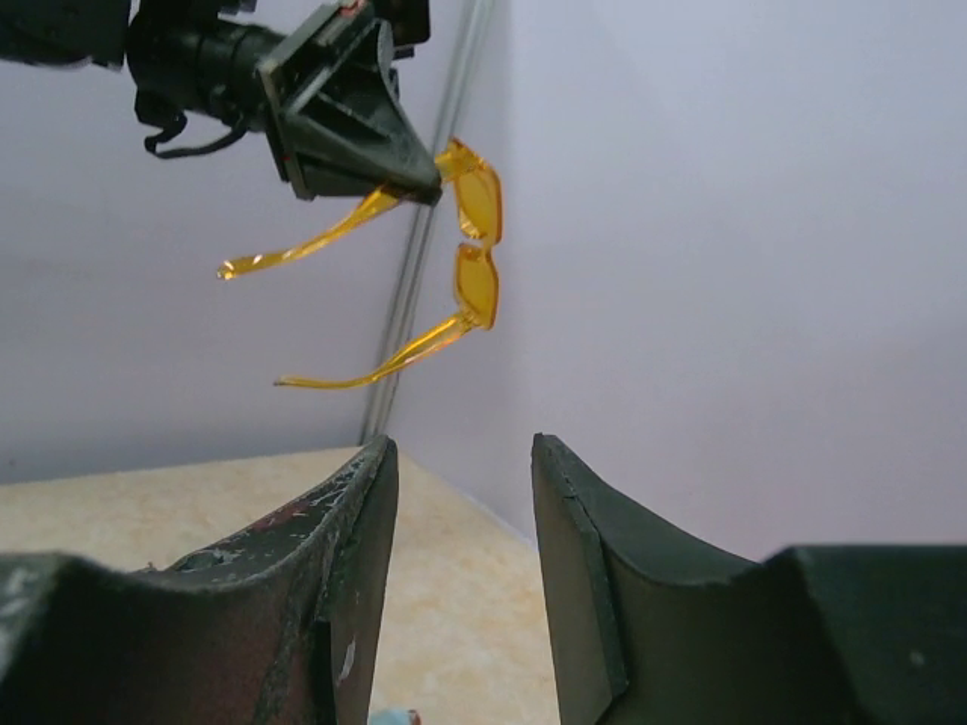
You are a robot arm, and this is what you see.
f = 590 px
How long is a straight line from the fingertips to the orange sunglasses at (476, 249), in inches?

9.9

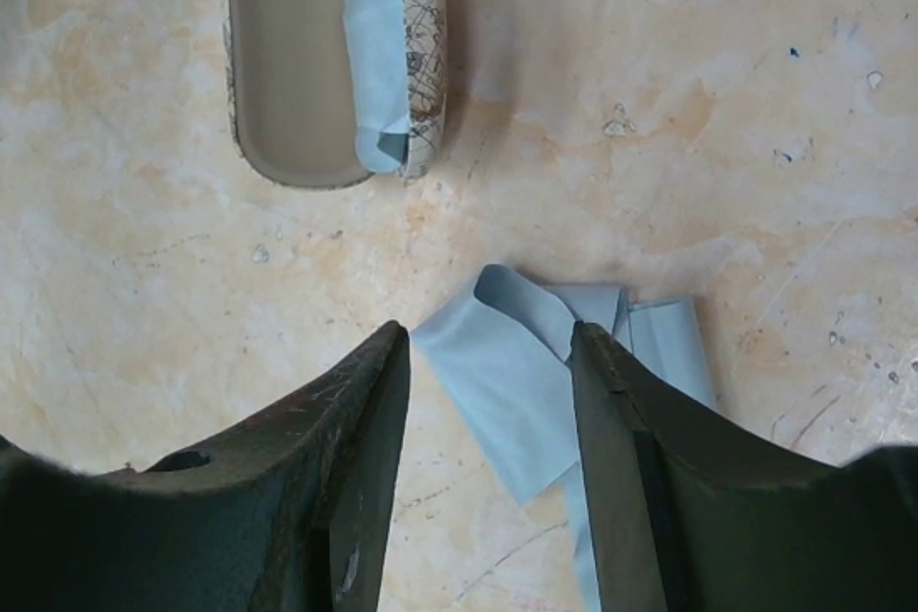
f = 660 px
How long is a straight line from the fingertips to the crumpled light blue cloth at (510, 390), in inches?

3.6

